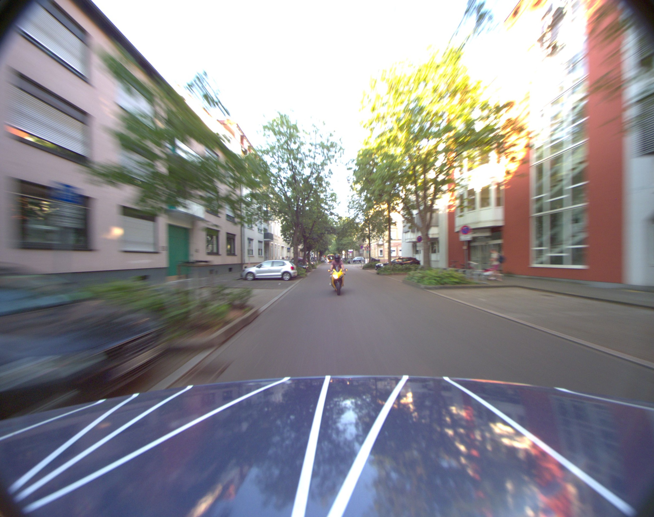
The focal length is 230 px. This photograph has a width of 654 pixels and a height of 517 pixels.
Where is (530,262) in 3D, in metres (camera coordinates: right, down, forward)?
(11.44, 0.07, 13.00)

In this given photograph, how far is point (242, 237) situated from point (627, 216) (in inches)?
952

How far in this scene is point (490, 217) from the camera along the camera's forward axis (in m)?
15.1

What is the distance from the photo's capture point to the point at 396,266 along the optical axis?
69.6ft

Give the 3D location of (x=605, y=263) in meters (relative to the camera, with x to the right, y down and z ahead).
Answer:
(11.42, 0.08, 9.47)

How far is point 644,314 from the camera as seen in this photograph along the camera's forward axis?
6329 mm

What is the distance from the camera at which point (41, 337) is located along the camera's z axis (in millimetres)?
2375

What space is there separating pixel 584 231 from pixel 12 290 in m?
17.5

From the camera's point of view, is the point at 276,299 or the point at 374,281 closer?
the point at 276,299

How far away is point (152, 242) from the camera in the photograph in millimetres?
11384

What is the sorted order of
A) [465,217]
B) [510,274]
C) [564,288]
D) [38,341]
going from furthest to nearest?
[465,217] → [510,274] → [564,288] → [38,341]

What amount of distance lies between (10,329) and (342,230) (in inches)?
1163

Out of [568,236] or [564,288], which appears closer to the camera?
[564,288]

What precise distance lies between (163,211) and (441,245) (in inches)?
915

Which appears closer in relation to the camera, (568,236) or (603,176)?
(603,176)

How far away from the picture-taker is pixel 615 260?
29.9ft

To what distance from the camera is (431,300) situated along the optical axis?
9237 millimetres

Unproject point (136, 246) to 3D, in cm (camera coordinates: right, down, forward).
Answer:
(-876, -66, 1050)

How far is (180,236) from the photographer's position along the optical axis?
13.8 meters

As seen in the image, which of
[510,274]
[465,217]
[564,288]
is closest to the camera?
[564,288]

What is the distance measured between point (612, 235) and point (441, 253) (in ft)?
44.7

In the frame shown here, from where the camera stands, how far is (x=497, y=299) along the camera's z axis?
9.07 m

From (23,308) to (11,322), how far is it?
12.7 inches
